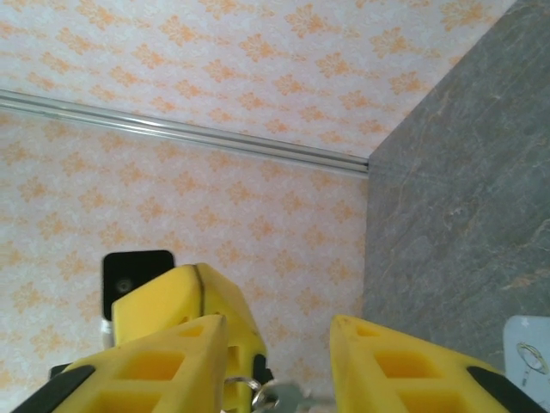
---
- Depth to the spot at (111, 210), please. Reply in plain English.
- Somewhere near 71.5 centimeters.
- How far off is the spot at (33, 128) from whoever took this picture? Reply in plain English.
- I'd say 74.3 centimeters.
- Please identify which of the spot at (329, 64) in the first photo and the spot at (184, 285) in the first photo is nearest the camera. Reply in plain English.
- That would be the spot at (184, 285) in the first photo.
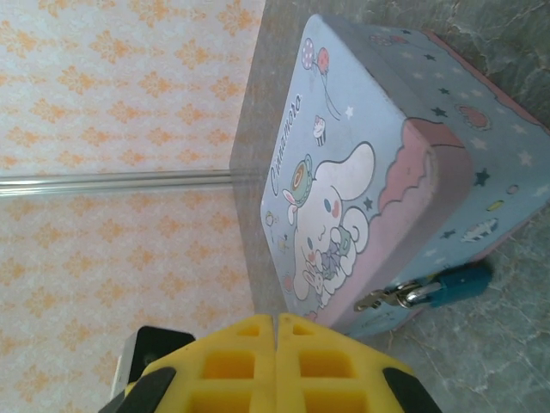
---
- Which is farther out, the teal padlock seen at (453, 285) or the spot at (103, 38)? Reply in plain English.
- It would be the spot at (103, 38).
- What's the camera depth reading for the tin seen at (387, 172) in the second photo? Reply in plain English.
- Maybe 12.7 centimeters.
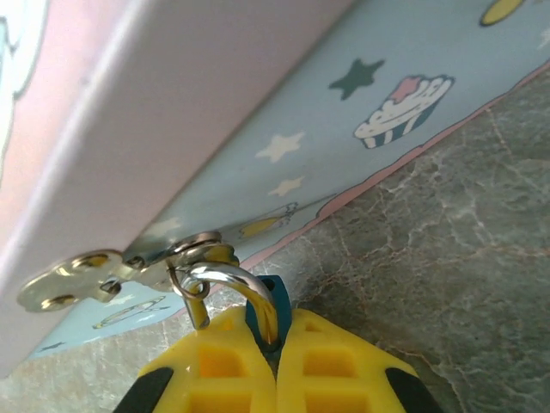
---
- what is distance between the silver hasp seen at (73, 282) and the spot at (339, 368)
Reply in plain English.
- Just about 5.6 centimeters.
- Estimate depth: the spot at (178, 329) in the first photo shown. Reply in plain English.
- The camera is 8.1 centimeters from the spot at (178, 329) in the first photo shown.
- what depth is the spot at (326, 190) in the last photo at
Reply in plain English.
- Looks like 7.8 centimeters.
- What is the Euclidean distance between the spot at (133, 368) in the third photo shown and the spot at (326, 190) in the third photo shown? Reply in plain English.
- 15.5 centimeters or so.
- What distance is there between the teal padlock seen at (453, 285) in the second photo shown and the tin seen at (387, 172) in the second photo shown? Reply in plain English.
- About 7.8 centimeters, straight-line.
